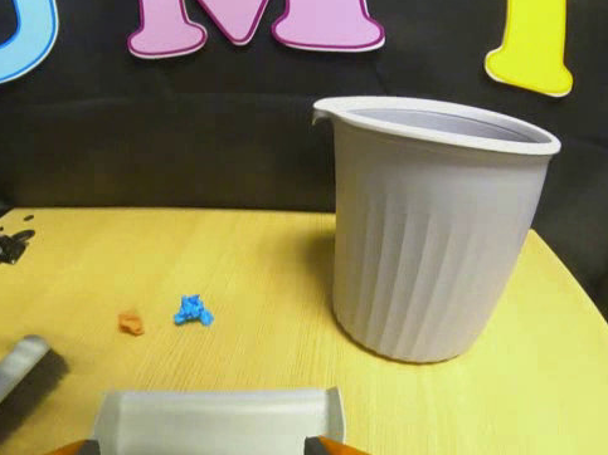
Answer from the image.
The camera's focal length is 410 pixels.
How far is pixel (238, 19) to pixel (209, 96) in cm? Answer: 13.3 cm
Please determine whether pixel (209, 96) is closer to the camera than pixel (360, 446). (Y/N) Answer: N
Give me the range from the camera to pixel (238, 19). [cm] Answer: 45.1 cm
More than 20 cm between the camera and pixel (480, 449)? (Y/N) Answer: Y
Where along the depth axis is pixel (442, 167), counting from the camera in cm? Answer: 26.7 cm
Pixel (105, 162) closer than 100 cm to the lens? (Y/N) Answer: Y
